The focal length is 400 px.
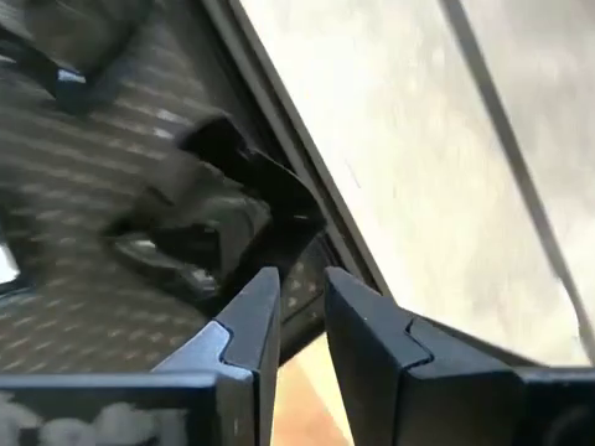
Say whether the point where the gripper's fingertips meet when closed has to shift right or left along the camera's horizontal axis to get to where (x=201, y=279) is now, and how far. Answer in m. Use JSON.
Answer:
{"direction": "left", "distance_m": 0.057}

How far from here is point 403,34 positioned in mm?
1266

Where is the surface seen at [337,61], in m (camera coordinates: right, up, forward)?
(0.114, 0.467, 1.171)

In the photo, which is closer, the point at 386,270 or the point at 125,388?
the point at 125,388

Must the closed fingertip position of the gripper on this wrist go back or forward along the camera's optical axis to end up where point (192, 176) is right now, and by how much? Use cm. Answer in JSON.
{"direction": "forward", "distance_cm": 11.4}

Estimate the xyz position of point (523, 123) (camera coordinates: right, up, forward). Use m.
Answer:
(0.828, 0.367, 1.528)

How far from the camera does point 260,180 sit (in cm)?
22.4

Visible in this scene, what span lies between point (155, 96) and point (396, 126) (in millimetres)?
1144

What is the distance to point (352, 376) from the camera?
8.5 centimetres

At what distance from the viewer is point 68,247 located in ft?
0.66

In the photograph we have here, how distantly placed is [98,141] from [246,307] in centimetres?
16.8

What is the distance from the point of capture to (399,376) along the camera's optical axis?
6.2 cm

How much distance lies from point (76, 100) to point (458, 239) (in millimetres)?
1373

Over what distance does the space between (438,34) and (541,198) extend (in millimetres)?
742

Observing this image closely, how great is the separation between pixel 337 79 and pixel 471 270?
800 millimetres

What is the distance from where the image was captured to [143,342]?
21.9 centimetres

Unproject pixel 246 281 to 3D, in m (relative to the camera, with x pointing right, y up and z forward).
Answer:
(-0.030, -0.033, 0.229)

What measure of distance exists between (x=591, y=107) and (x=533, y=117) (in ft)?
1.08

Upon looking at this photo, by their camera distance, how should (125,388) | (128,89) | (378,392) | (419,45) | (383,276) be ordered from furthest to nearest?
1. (419,45)
2. (383,276)
3. (128,89)
4. (378,392)
5. (125,388)

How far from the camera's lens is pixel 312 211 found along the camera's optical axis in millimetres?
228

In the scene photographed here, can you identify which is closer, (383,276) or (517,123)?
(383,276)

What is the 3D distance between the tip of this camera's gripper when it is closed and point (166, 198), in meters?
0.14

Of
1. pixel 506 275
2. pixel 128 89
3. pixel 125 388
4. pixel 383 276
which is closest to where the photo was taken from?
pixel 125 388

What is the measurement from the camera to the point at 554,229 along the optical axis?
63.64 inches

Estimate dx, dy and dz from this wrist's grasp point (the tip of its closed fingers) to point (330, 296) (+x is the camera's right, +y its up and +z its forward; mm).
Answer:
(4, 0, -10)

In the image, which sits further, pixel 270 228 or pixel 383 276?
pixel 383 276

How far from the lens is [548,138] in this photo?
1582 mm
